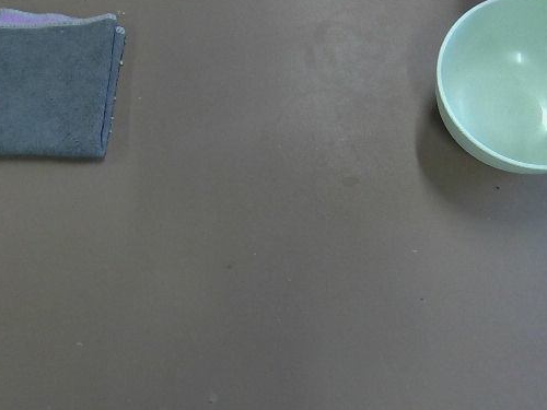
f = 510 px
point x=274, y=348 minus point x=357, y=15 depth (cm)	-6.4
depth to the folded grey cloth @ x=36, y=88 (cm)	41.5
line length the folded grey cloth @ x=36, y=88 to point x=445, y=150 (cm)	33.2
